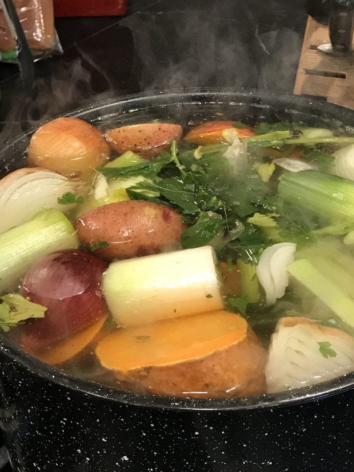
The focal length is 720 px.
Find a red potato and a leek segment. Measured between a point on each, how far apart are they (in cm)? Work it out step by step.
Red potato: at (131, 229), depth ≈ 47.7 cm
Leek segment: at (162, 286), depth ≈ 45.3 cm
Difference across the image ≈ 4.2 cm
Depth difference = 47.7 - 45.3 = 2.4 cm
Straight-line distance = √(difference across the image² + depth difference²) = √(4.2² + 2.4²) = 4.8 cm
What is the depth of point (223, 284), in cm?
46.7
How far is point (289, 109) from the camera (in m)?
0.619
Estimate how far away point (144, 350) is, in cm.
43.2
